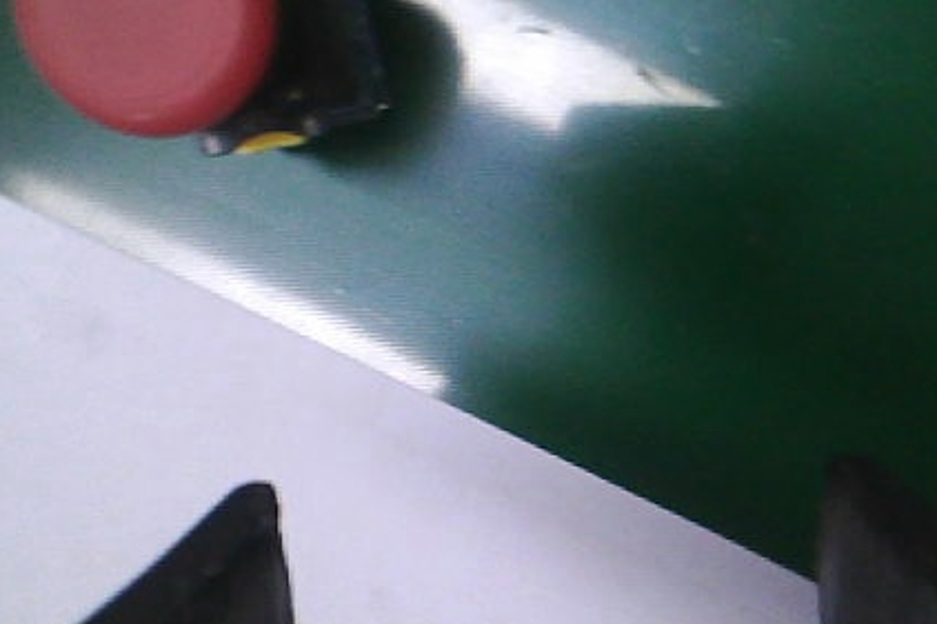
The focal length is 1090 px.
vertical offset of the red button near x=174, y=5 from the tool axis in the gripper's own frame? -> Shift 49 mm up.
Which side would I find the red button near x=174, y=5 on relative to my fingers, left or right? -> The answer is left.
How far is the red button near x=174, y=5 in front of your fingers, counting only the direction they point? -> The red button near x=174, y=5 is 64 mm ahead.
